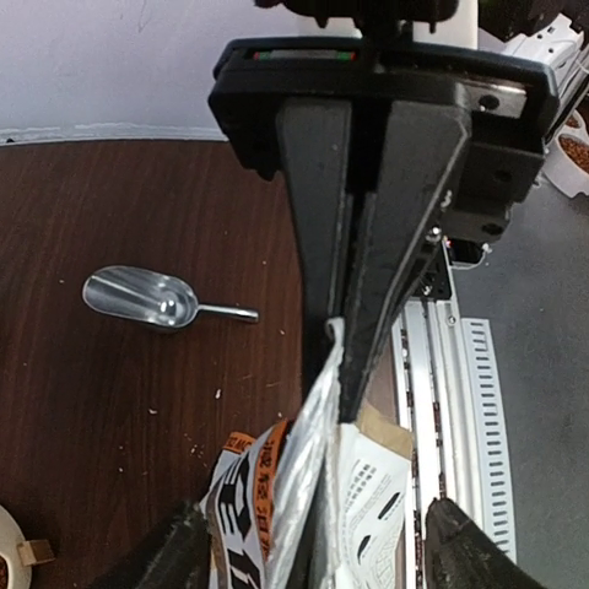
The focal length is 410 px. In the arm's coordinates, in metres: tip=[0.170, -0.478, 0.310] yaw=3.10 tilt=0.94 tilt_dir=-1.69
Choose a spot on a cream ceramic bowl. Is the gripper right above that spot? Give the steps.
Cream ceramic bowl: at (5, 536)
Spot straight below the gripper: (317, 522)
Error right in the picture ≈ -0.244 m
Error up in the picture ≈ -0.050 m
Picture right, in the arm's axes = (cos(yaw), sin(yaw)) = (cos(3.10), sin(3.10)) = (-0.999, 0.042)
Picture up, in the arm's axes = (-sin(yaw), cos(yaw)) = (-0.042, -0.999)
Move = error right × picture right + error up × picture up = -0.244 × (-0.999, 0.042) + (-0.050) × (-0.042, -0.999) = (0.246, 0.040) m
New position = tip + move = (0.170, -0.478) + (0.246, 0.040) = (0.416, -0.438) m
Length of the move = √(0.246² + 0.040²) = 0.249 m
Lined up (within 0.02 m)? 0.249 ≥ 0.02, so no
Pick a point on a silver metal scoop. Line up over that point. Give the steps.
Silver metal scoop: at (142, 295)
Spot straight below the gripper: (317, 522)
Error right in the picture ≈ -0.143 m
Error up in the picture ≈ 0.197 m
Picture right, in the arm's axes = (cos(yaw), sin(yaw)) = (cos(3.10), sin(3.10)) = (-0.999, 0.042)
Picture up, in the arm's axes = (-sin(yaw), cos(yaw)) = (-0.042, -0.999)
Move = error right × picture right + error up × picture up = -0.143 × (-0.999, 0.042) + 0.197 × (-0.042, -0.999) = (0.135, -0.203) m
New position = tip + move = (0.170, -0.478) + (0.135, -0.203) = (0.305, -0.681) m
Length of the move = √(0.135² + (-0.203)²) = 0.244 m
Lined up to begin with (within 0.02 m)? 0.244 ≥ 0.02, so no
